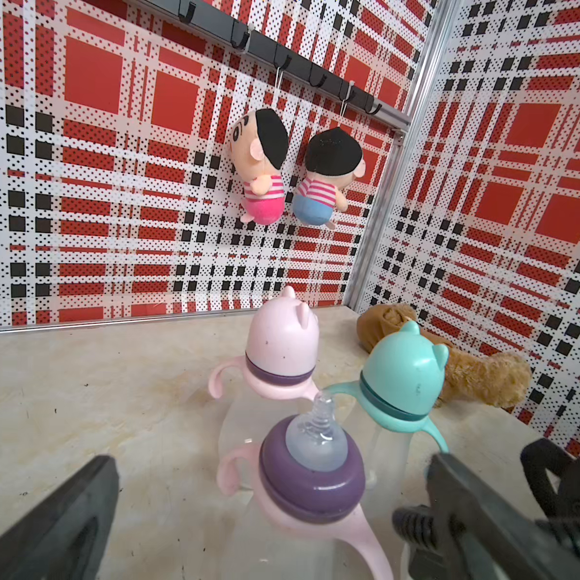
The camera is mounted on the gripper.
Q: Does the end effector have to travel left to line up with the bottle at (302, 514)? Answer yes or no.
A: no
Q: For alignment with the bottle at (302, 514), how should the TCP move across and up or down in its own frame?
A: right: 1.8 centimeters, down: 10.0 centimeters
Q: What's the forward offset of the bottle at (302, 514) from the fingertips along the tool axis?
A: approx. 4.6 centimeters
